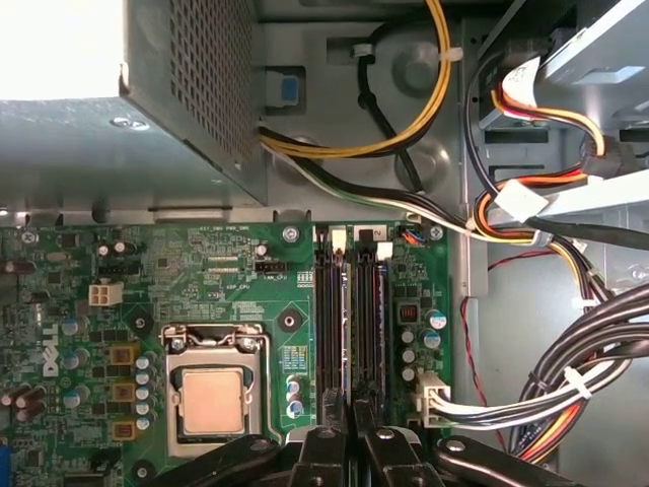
From where the picture was taken, the CPU at (212, 401) is about 0.194m away.
The spot at (344, 282) has a depth from the camera of 0.184m.
Relative to the camera, the motherboard at (60, 264) sits at a depth of 0.201m.
The segment joining the motherboard at (60, 264) and the CPU at (212, 401) has a length of 0.103m.
Along the camera's viewing axis, the spot at (465, 364) is 0.209m out.
In this image, the depth of the spot at (566, 274) is roughly 0.215m.
The picture puts the spot at (23, 238) at a depth of 0.201m.
The spot at (177, 150) has a depth from the camera of 0.094m.
